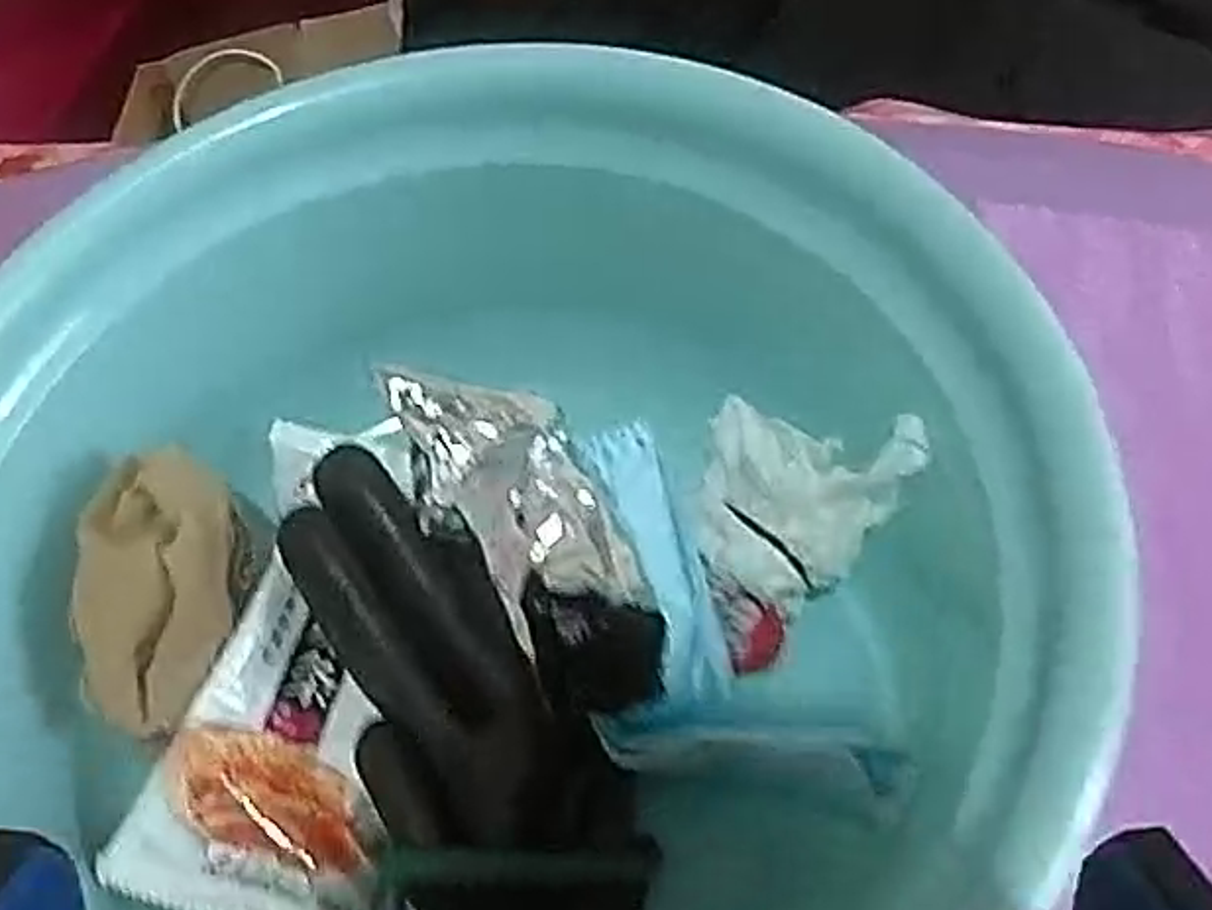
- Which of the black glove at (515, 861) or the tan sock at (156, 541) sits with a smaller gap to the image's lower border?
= the black glove
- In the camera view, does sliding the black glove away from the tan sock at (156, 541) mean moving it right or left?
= right
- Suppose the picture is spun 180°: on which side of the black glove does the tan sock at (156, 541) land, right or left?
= right
